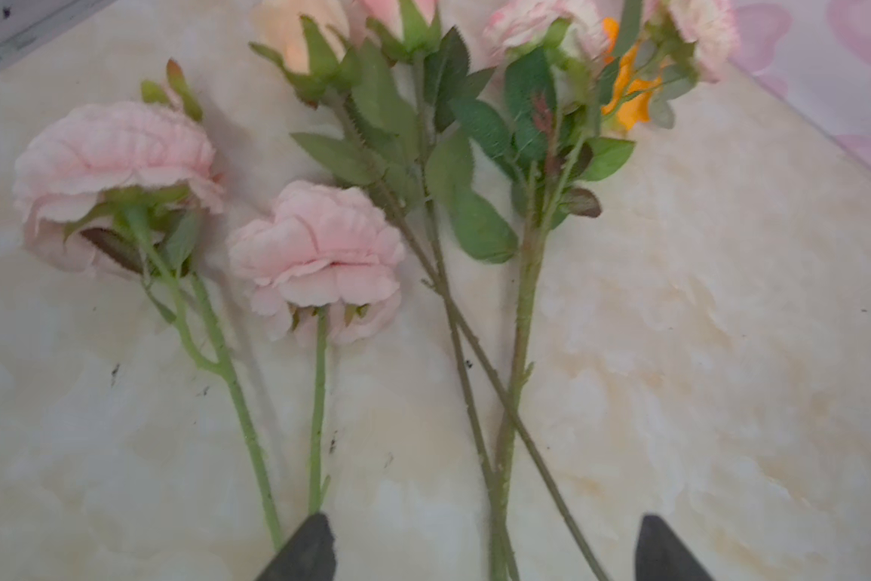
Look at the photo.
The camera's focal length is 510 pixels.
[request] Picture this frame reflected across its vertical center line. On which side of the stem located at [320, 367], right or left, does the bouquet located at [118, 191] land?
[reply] right
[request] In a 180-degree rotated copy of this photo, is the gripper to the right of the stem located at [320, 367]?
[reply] no
